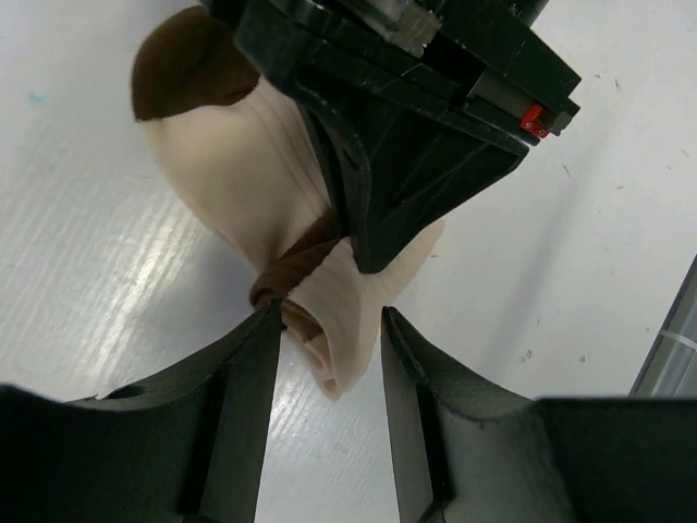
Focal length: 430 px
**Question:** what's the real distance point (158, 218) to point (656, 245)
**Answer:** Around 285 millimeters.

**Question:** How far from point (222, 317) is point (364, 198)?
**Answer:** Around 101 millimeters.

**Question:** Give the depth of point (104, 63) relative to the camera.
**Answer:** Around 177 millimeters.

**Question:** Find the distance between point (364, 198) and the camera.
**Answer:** Around 136 millimeters.

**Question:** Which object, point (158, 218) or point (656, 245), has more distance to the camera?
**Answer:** Point (656, 245).

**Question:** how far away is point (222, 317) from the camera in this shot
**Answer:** Around 199 millimeters.

